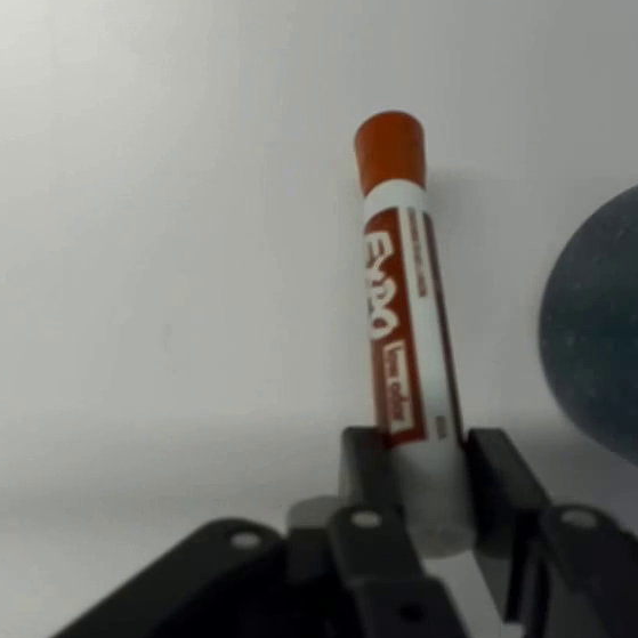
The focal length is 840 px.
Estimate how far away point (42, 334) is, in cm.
26.0
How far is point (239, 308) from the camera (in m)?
0.263
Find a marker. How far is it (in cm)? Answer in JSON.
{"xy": [413, 380], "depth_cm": 18.1}
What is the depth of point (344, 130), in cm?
25.6
